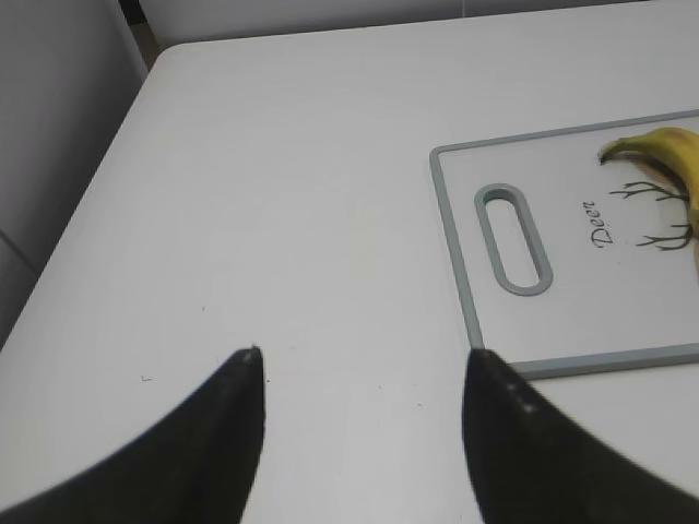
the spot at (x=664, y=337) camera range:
35.2 cm
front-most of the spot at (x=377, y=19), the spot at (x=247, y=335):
the spot at (x=247, y=335)
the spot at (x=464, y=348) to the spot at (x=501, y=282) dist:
6.1 cm
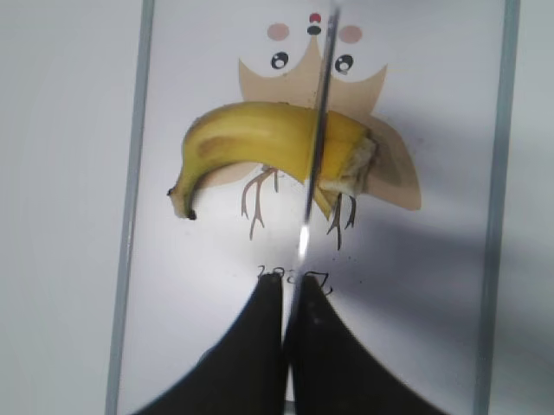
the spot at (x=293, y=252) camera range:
26.4 cm
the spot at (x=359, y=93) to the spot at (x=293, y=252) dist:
10.6 cm
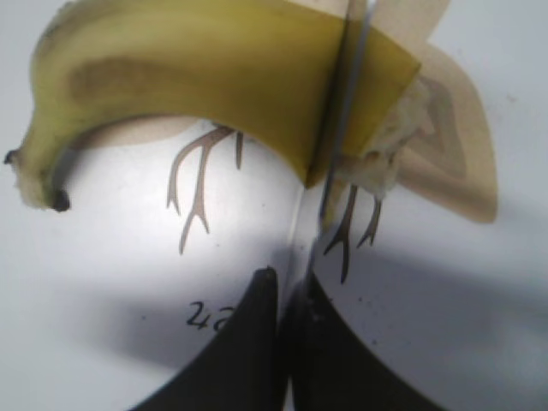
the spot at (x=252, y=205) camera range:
13.4 cm
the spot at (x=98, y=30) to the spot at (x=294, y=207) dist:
7.3 cm
